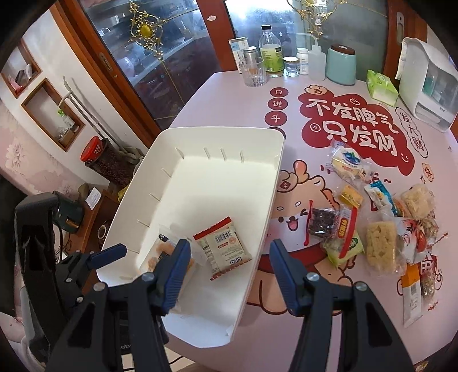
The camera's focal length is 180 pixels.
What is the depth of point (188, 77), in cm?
70.1
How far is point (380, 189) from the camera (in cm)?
22.2
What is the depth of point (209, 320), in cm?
21.7
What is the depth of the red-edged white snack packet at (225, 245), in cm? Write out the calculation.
Actual span ≈ 5.6 cm
Edge pixels: (206, 256), (238, 238)
Span in pixels = √((238 − 206)² + (256 − 238)²) = 37 px
Distance = focal length × actual span ÷ span in pixels = 180 × 5.6 ÷ 37 = 27.2 cm
